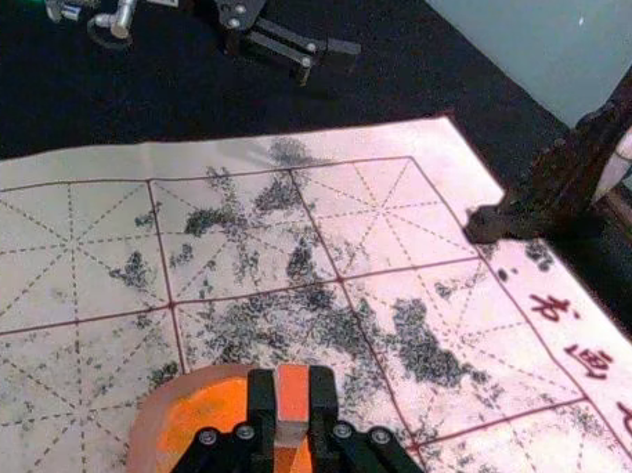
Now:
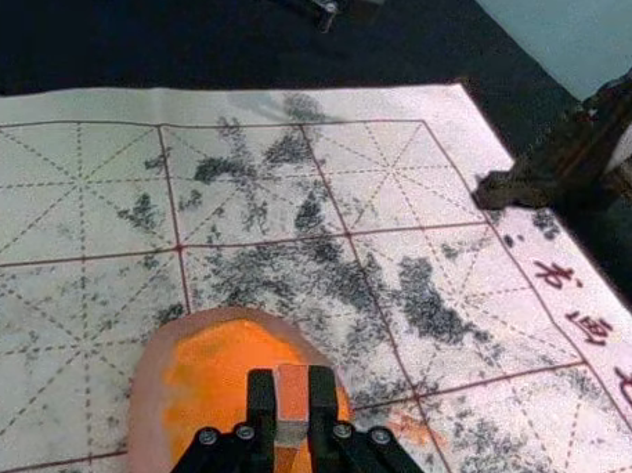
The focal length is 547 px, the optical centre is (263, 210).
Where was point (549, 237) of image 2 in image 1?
[543, 268]
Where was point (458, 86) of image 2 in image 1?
[444, 119]
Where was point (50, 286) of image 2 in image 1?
[44, 353]
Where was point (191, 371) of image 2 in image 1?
[186, 434]
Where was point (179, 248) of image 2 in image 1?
[171, 305]
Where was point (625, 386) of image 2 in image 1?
[629, 421]
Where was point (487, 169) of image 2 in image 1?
[477, 203]
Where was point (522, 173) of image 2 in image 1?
[510, 206]
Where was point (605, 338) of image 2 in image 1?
[605, 371]
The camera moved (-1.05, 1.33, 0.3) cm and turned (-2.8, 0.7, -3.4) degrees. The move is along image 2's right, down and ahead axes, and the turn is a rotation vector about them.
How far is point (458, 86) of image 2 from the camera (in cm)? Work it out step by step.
Same point in image 1: (444, 119)
Lens distortion: small
Corrected for the turn = (444, 119) rotated by (2.8, -0.7, 3.4) degrees = (444, 103)
Disparity in y = 103 - 86 = 17 px
Pixels from centre = 103 - 210 = -107 px
Depth = (focal length · move down - pixels from centre · move ahead) / disparity = (547 · 1.33 - (-107) · 0.3) / 17 = (727.51 - (-32.1)) / 17 = 759.61 / 17 = 44.7 cm
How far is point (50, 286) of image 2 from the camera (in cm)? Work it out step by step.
Same point in image 1: (44, 353)
Lens distortion: small
Corrected for the turn = (44, 353) rotated by (2.8, -0.7, 3.4) degrees = (31, 312)
Disparity in y = 312 - 286 = 26 px
Pixels from centre = 312 - 210 = 102 px
Depth = (focal length · move down - pixels from centre · move ahead) / disparity = (547 · 1.33 - 102 · 0.3) / 26 = (727.51 - 30.6) / 26 = 696.91 / 26 = 26.8 cm
